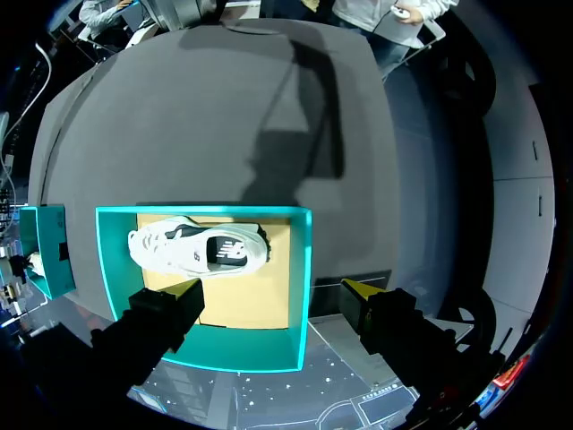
The 3D distance between point x=260, y=365 and point x=291, y=136 comes to 468mm.
Of point x=230, y=127 and point x=260, y=365, the lower depth value goes to point x=260, y=365.
Between point x=126, y=254 and point x=252, y=53, the lens is nearest to point x=126, y=254.
